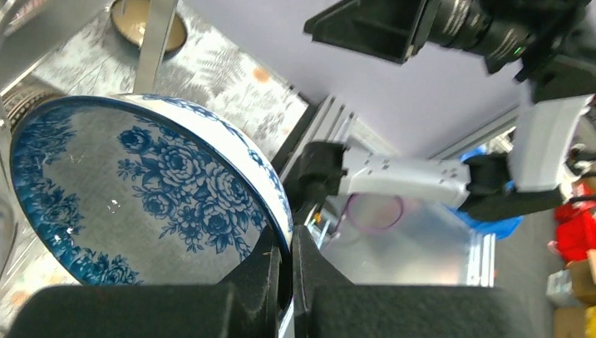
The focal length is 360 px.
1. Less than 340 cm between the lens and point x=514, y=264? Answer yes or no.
Yes
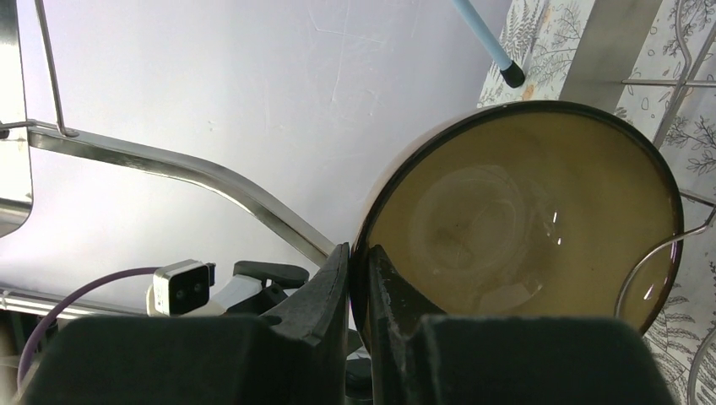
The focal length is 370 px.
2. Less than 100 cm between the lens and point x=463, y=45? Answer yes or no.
Yes
